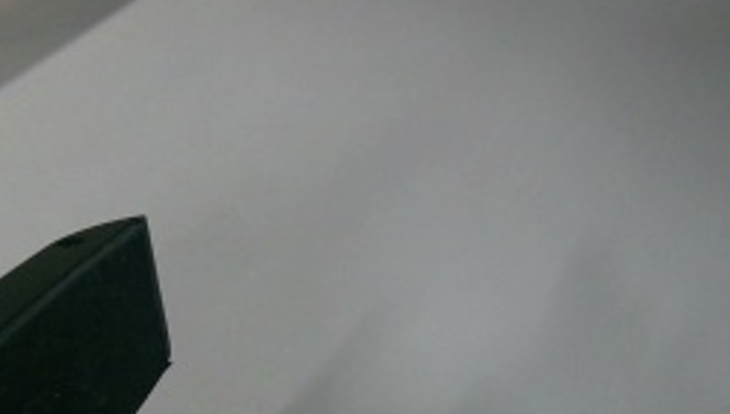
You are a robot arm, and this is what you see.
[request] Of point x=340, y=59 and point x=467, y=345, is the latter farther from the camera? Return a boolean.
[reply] False
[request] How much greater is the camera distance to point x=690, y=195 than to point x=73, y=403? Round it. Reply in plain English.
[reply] Relative to the camera, point x=690, y=195 is deeper than point x=73, y=403 by 3 in.
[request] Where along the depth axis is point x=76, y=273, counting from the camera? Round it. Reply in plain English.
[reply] In this image, the depth of point x=76, y=273 is roughly 3 in.
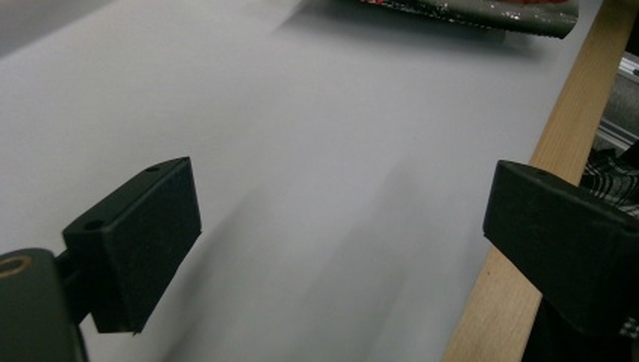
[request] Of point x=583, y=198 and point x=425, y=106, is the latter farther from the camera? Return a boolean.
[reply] True
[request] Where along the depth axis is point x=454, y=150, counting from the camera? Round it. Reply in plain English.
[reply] In this image, the depth of point x=454, y=150 is roughly 6 in.
